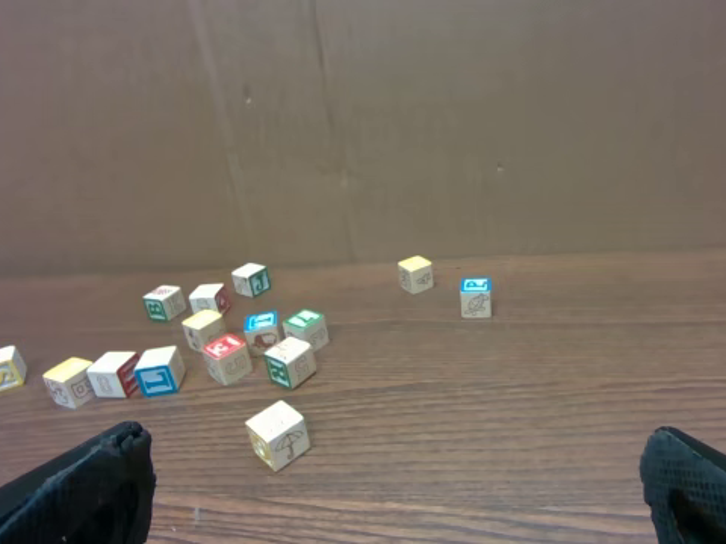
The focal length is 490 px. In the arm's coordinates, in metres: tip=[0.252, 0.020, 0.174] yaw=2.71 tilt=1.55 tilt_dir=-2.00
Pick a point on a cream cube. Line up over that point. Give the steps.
Cream cube: at (203, 325)
Where the gripper would land: below the image
Error right in the image ~ -0.222 m
Error up in the image ~ 0.336 m
Image right, in the arm's axes = (cos(yaw), sin(yaw)) = (cos(2.71), sin(2.71)) = (-0.908, 0.418)
Image up, in the arm's axes = (-sin(yaw), cos(yaw)) = (-0.418, -0.908)
Move = error right * image right + error up * image up = -0.222 * (-0.908, 0.418) + 0.336 * (-0.418, -0.908) = (0.061, -0.398) m
Target = tip + move = (0.252, 0.020) + (0.061, -0.398) = (0.313, -0.378) m
Length of the move = sqrt(0.061**2 + (-0.398)**2) = 0.403 m
Already lined up (within 0.02 m)? 0.403 >= 0.02, so no
